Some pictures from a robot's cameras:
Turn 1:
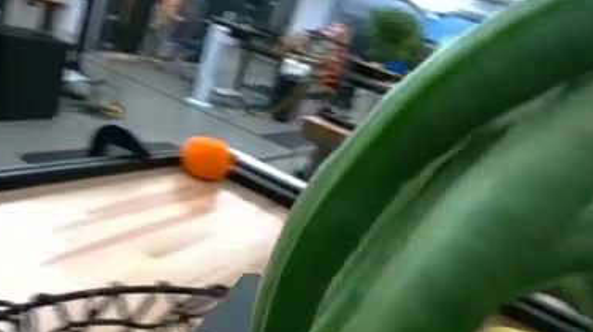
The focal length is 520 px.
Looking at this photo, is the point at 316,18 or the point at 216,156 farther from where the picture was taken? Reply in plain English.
Given the point at 316,18 and the point at 216,156, the farther one from the lens is the point at 316,18.
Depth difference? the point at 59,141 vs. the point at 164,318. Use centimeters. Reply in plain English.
Behind the point at 164,318, at a greater camera distance, sits the point at 59,141, by 281 cm.
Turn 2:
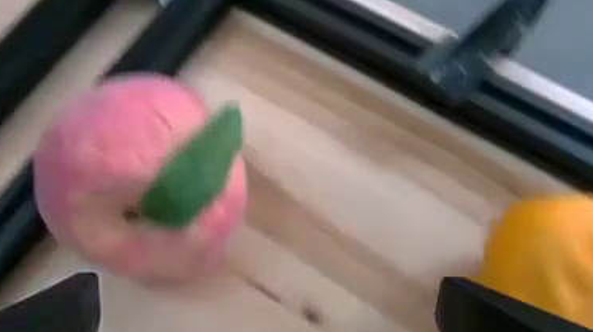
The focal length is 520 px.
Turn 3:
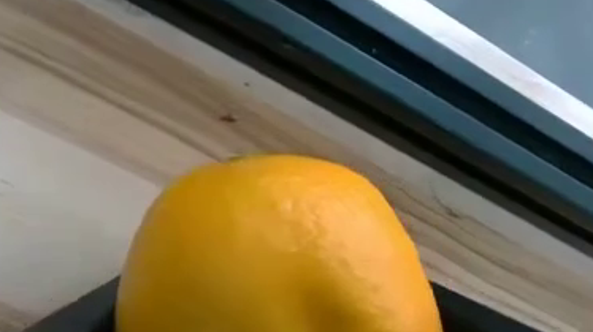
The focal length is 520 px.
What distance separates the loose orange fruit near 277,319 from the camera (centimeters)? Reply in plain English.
The distance from the camera to the loose orange fruit near 277,319 is 7 cm.
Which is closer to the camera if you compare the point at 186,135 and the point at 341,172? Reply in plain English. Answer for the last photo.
Looking at the point at 186,135 and the point at 341,172, the camera sits closer to the point at 341,172.
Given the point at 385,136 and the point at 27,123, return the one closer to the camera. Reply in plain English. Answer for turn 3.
Of the point at 385,136 and the point at 27,123, nearest the camera position is the point at 27,123.
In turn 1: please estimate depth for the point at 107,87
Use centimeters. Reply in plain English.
Measured from the camera, the point at 107,87 is 439 cm away.
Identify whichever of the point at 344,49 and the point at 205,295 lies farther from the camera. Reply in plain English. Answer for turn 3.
Seen from the camera, of the point at 344,49 and the point at 205,295 the further one is the point at 344,49.
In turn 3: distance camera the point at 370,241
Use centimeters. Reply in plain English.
The point at 370,241 has a depth from the camera of 8 cm.
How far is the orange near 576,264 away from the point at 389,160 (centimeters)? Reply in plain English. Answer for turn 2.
The actual distance between the orange near 576,264 and the point at 389,160 is close to 8 cm.
